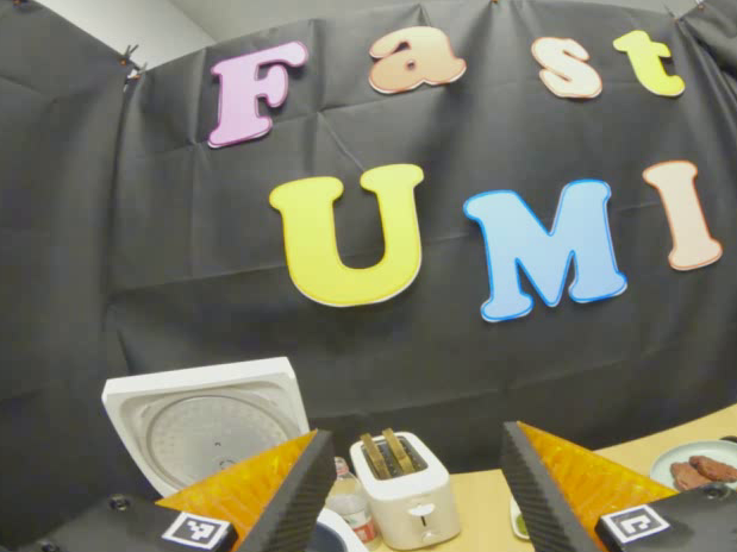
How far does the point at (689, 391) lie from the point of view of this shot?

639 millimetres

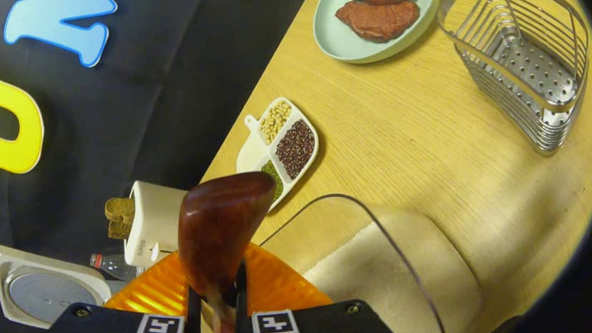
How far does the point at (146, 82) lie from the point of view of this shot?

501 millimetres

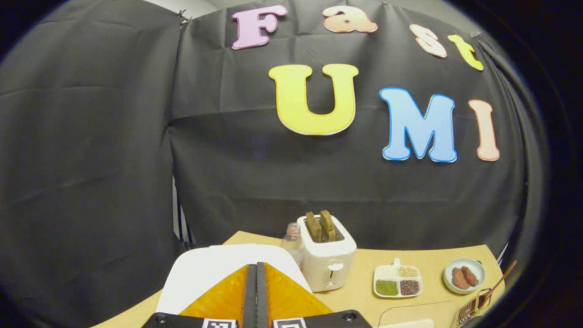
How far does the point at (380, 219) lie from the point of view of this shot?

704 millimetres

